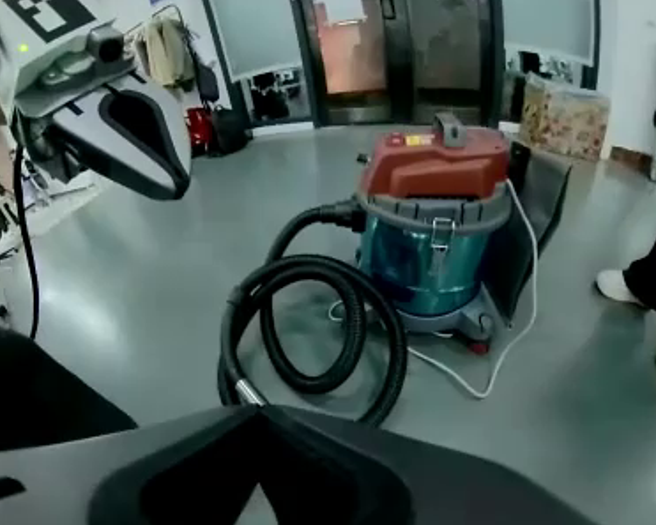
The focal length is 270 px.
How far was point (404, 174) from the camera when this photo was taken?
0.48 m

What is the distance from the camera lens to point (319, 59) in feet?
7.47

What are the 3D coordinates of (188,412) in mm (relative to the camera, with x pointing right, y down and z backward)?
(-320, 366, -526)

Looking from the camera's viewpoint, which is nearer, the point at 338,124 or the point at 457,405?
the point at 457,405

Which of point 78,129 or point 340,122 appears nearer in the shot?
point 78,129

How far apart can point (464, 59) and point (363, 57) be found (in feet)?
2.89

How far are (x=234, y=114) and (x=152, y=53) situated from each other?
97.0cm

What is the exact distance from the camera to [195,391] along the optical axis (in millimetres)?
570

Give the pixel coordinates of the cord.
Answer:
[472,391]

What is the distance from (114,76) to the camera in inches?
5.46

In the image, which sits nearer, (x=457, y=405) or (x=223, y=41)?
(x=457, y=405)

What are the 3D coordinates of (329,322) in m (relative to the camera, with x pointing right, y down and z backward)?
(0.008, 0.165, -0.736)

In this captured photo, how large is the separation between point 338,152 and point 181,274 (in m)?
1.49

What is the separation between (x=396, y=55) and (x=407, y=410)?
2.71 metres

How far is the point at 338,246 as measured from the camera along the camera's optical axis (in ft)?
3.35

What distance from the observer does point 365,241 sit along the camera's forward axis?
2.124ft

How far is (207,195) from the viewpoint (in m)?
1.61

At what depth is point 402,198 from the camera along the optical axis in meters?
0.49
